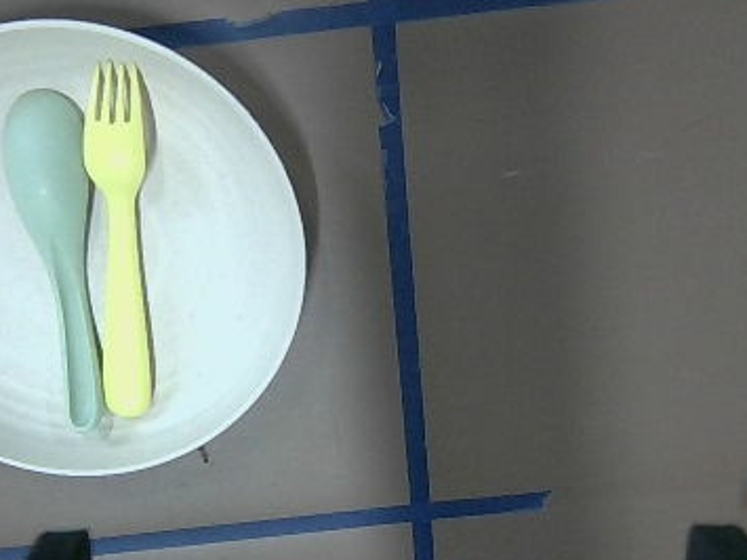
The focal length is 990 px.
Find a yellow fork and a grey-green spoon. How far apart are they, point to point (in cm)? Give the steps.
Yellow fork: pixel (114, 127), depth ≈ 40.3 cm
Grey-green spoon: pixel (43, 127), depth ≈ 41.4 cm
Difference across the image ≈ 3.2 cm
Depth difference = 41.4 - 40.3 = 1.1 cm
Total distance = √(difference across the image² + depth difference²) = √(3.2² + 1.1²) = 3.4 cm
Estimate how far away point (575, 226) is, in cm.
43.7
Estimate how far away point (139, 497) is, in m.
0.482
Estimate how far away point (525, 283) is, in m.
0.446
